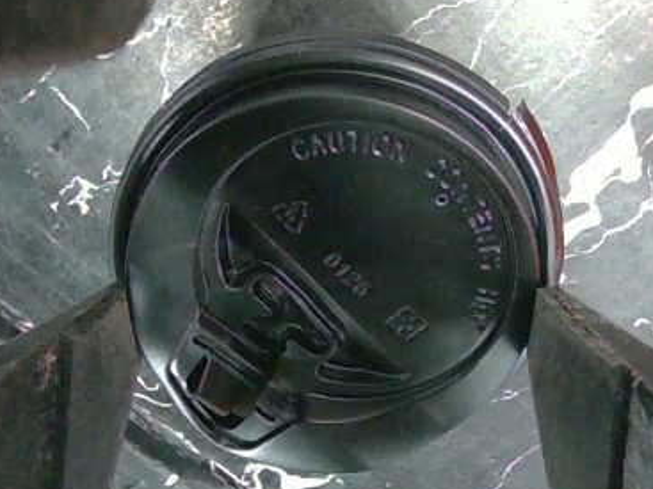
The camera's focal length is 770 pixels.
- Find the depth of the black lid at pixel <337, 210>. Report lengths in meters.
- It's roughly 0.140 m from the lens.
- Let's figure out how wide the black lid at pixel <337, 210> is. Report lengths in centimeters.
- My estimate is 8.4 cm.
